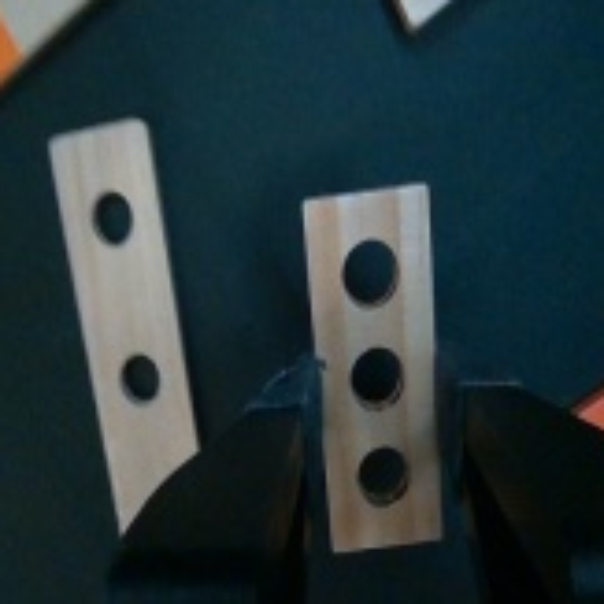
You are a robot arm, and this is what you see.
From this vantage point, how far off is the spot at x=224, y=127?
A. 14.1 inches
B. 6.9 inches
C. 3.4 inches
B

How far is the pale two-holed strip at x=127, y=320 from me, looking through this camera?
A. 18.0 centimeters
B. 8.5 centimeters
A

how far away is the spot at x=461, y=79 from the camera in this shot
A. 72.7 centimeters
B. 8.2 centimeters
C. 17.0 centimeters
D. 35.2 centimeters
C

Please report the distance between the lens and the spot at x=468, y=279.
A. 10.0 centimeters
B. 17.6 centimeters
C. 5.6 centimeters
B

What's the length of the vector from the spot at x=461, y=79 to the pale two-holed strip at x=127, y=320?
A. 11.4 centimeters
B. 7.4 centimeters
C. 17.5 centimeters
A

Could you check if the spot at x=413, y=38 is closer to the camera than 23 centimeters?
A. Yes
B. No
A

